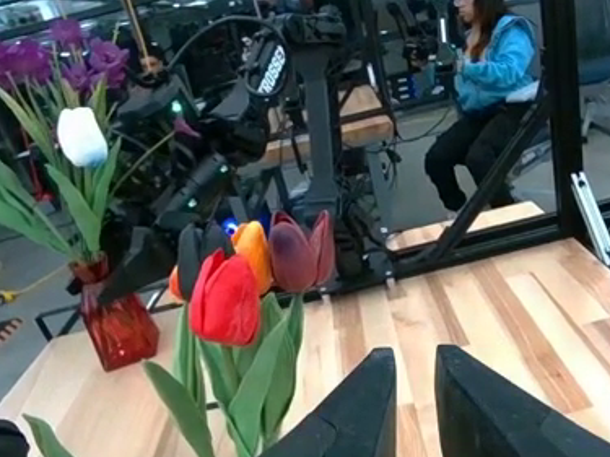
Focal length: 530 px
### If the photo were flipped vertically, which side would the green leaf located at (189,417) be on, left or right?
Left

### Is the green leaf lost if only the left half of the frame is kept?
No

